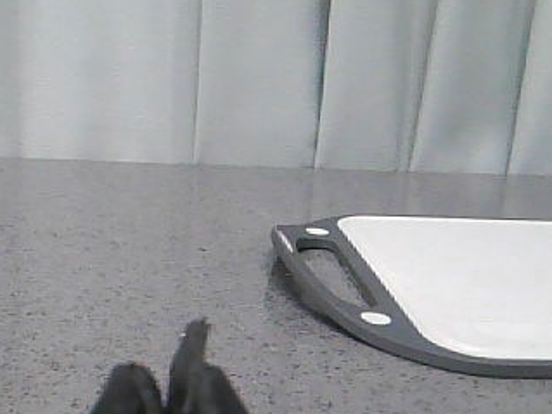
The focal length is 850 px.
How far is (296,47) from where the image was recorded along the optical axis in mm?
771

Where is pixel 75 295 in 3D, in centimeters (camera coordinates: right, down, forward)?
(-11.0, 4.8, 45.4)

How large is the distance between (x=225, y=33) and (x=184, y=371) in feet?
2.160

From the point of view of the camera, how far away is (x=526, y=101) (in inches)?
32.63

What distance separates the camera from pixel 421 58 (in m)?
0.799

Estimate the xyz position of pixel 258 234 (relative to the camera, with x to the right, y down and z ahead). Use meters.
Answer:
(-0.012, 0.019, 0.590)

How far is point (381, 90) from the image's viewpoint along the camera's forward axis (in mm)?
795

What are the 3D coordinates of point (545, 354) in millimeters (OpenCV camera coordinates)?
(127, 70, 421)

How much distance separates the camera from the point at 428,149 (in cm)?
82.5

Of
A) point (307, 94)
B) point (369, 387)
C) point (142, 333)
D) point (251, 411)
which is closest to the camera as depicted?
point (251, 411)

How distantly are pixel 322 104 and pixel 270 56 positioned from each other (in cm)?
6.6

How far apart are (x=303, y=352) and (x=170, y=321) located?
72mm

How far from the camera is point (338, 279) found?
0.515 meters

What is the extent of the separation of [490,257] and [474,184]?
0.229m

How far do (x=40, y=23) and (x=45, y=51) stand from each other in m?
0.024

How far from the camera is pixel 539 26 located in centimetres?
81.2

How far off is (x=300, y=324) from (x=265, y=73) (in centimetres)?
37.6

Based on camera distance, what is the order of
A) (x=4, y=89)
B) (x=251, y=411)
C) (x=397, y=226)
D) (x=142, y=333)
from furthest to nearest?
(x=4, y=89) > (x=397, y=226) > (x=142, y=333) > (x=251, y=411)

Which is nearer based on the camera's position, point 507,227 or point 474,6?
point 507,227

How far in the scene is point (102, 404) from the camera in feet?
0.347

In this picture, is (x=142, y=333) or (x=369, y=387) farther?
(x=142, y=333)

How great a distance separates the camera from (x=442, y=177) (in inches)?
31.81
